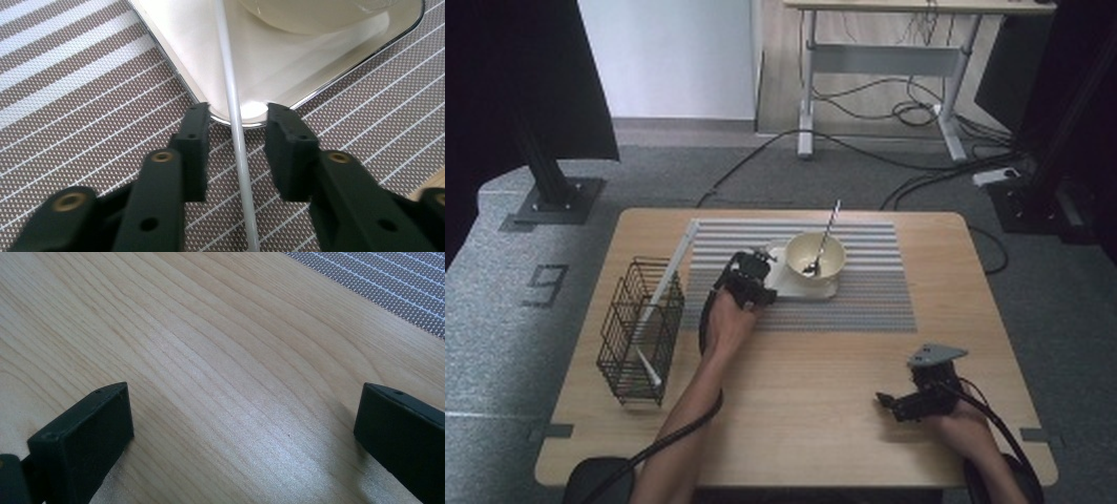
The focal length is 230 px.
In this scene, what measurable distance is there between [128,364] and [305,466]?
0.091 metres

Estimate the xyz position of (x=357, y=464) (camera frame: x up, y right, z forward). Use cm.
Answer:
(-3.5, 5.4, 9.0)

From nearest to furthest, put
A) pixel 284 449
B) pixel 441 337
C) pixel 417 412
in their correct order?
pixel 417 412 → pixel 284 449 → pixel 441 337

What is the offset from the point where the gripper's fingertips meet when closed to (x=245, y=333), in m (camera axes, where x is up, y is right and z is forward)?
(0.030, 0.004, 0.006)

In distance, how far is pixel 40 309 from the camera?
0.127m

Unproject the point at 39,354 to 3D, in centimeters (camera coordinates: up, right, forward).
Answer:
(1.2, -9.2, 11.4)

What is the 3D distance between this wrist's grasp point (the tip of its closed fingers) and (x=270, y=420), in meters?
0.022

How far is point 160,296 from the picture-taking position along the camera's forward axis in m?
0.131

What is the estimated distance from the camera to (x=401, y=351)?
0.372 feet

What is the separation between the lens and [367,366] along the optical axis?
0.110 meters

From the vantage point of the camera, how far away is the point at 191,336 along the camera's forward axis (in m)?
0.118

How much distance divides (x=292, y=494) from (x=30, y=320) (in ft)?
0.509

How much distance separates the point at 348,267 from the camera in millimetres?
140

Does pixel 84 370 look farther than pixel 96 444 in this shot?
Yes

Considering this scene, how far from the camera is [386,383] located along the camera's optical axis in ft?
0.347

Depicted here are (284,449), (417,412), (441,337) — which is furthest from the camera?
(441,337)

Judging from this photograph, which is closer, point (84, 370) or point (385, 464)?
point (385, 464)

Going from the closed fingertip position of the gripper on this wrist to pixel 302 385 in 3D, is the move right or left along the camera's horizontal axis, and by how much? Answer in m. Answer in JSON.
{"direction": "right", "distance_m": 0.029}

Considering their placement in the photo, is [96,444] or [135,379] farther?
[135,379]

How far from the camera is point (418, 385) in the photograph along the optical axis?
105 millimetres

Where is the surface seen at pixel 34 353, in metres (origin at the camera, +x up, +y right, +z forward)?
(0.012, -0.095, 0.114)

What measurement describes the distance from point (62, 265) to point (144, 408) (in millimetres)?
116

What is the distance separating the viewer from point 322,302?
0.419 ft

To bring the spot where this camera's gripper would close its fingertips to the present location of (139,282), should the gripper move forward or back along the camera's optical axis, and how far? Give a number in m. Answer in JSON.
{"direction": "forward", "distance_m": 0.023}

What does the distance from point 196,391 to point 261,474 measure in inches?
1.73

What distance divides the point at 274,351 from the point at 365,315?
57 mm

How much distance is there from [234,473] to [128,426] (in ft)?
0.145
